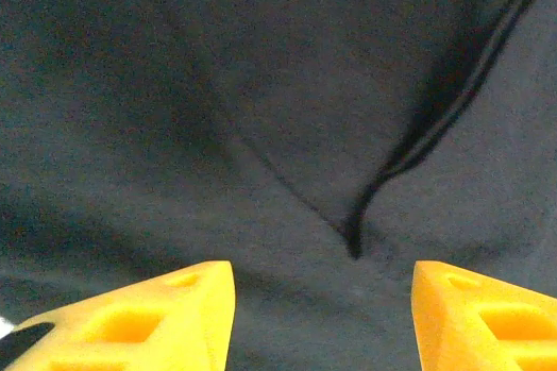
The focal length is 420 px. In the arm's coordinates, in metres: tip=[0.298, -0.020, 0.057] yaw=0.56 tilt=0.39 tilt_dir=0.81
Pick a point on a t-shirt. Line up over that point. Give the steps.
T-shirt: at (322, 82)
Going straight down, the gripper lands at: (267, 191)
Gap right in the image ≈ 0.019 m
Gap up in the image ≈ 0.034 m
Image right, in the arm's axes = (cos(yaw), sin(yaw)) = (cos(0.56), sin(0.56)) = (0.847, 0.531)
Image up, in the arm's axes = (-sin(yaw), cos(yaw)) = (-0.531, 0.847)
Move = gap right × image right + gap up × image up = 0.019 × (0.847, 0.531) + 0.034 × (-0.531, 0.847) = (-0.002, 0.039) m
Goal = tip + move = (0.298, -0.020) + (-0.002, 0.039) = (0.296, 0.019) m
Length of the move = √((-0.002)² + 0.039²) = 0.039 m
Already lined up (within 0.02 m)? 0.039 ≥ 0.02, so no
